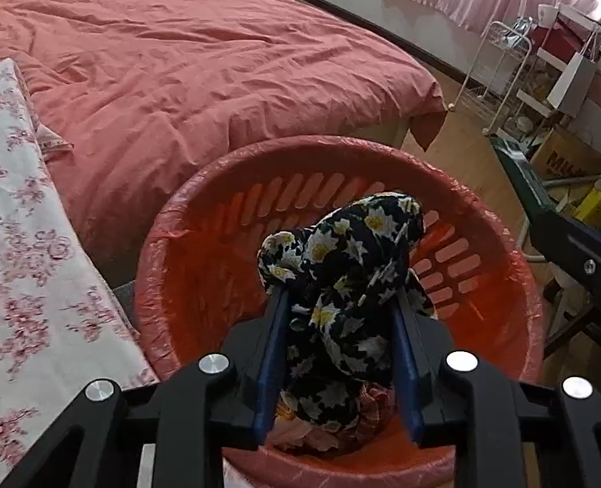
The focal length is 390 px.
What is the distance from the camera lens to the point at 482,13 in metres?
1.75

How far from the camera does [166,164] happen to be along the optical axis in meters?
0.63

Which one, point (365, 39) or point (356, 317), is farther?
point (365, 39)

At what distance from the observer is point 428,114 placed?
45.79 inches

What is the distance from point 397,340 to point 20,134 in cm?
32.7

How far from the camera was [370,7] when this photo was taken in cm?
232.7

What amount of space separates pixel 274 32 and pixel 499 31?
1234 mm

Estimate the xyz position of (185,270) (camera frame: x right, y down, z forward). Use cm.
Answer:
(-7.7, 1.9, 25.2)

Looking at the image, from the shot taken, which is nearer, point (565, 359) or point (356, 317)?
point (356, 317)

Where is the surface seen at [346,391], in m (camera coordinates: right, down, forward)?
(0.013, 0.045, 0.111)

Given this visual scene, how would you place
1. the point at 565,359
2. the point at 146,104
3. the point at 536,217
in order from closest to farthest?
the point at 536,217
the point at 146,104
the point at 565,359

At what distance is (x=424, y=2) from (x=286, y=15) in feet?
4.60

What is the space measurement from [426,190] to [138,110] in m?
0.60

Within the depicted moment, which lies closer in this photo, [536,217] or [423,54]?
[536,217]

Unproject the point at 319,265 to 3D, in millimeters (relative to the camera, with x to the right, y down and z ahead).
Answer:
(5, 6, 109)

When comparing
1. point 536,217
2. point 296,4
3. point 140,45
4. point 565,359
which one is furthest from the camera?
point 296,4

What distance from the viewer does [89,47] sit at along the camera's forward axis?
2.819 ft

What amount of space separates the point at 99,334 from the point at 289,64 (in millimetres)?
862

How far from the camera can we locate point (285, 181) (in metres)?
0.33

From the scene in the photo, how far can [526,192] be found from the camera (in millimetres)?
156

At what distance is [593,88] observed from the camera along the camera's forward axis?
48.83 inches

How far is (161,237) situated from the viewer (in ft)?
0.77

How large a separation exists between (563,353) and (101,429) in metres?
1.34
